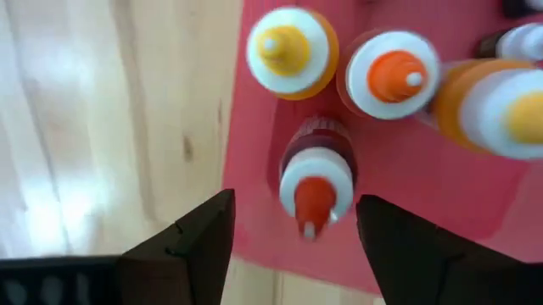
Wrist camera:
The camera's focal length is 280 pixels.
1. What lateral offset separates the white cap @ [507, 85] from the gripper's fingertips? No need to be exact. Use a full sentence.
The side offset from the fingertips to the white cap @ [507, 85] works out to 6 cm to the right.
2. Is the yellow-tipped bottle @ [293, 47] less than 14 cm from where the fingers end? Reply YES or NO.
YES.
